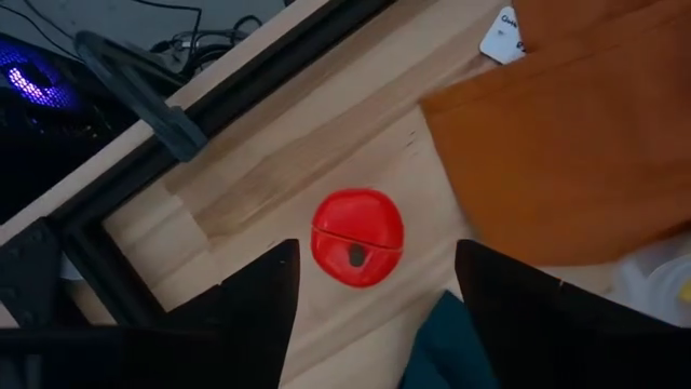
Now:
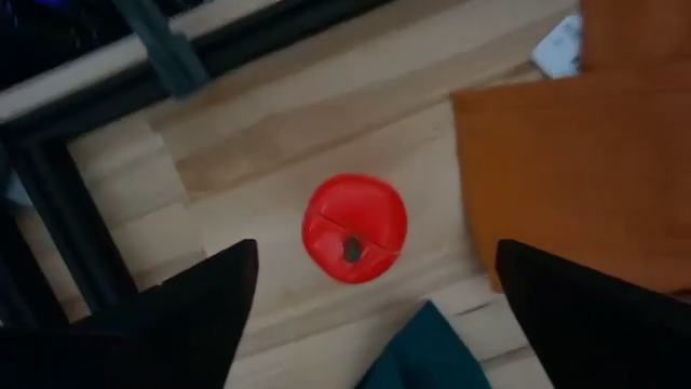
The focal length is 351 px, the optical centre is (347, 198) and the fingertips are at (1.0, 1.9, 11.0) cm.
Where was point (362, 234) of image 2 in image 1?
[363, 240]
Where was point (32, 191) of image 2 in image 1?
[81, 267]
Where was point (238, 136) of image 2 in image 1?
[241, 182]
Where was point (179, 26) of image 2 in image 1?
[175, 102]
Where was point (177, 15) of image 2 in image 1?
[174, 94]
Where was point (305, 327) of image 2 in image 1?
[341, 339]
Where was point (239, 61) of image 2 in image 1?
[228, 119]
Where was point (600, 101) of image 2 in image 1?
[551, 73]
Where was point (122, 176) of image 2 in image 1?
[151, 239]
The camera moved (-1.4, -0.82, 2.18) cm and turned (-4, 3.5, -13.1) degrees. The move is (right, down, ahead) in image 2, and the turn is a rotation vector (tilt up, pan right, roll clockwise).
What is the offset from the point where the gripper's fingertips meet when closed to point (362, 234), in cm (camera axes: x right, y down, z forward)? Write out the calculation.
Match in image 1: (363, 240)
Lens distortion: small
With the camera's turn undone = (363, 240) rotated by (4, -3.5, 13.1) degrees = (335, 216)
Shift in x = 335 - 362 = -27 px
Pixels from centre = 335 - 347 = -12 px
Depth = (focal length * move right - pixels from centre * move ahead) / shift = (351 * (-1.4) - (-12) * 2.18) / (-27) = (-491.4 - (-26.16)) / (-27) = -465.24 / (-27) = 17.2 cm
Right of the camera = (x - centre x) * depth / focal length = (362 - 347) * 17.2 / 351 = 0.7 cm
Down from the camera = (y - centre y) * depth / focal length = (234 - 198) * 17.2 / 351 = 1.8 cm
Offset = (right, down, depth) - fingertips = (0.7, 1.8, 17.2) - (1.0, 1.9, 11.0) = (-0.3, -0.1, 6.2) cm
Between the fingers? no
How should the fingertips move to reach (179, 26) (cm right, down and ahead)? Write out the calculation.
Match in image 1: (175, 102)
Lens distortion: small
With the camera's turn undone = (175, 102) rotated by (4, -3.5, 13.1) degrees = (174, 30)
Shift in x = 174 - 179 = -5 px, too small to triangulate
Depth by eye: about 19.8 cm
Right of the camera: about -9.6 cm
Down from the camera: about -9.8 cm
Offset = (right, down, depth) - fingertips = (-9.6, -9.8, 19.8) - (1.0, 1.9, 11.0) = (-10.6, -11.7, 8.8) cm
Between the fingers? no
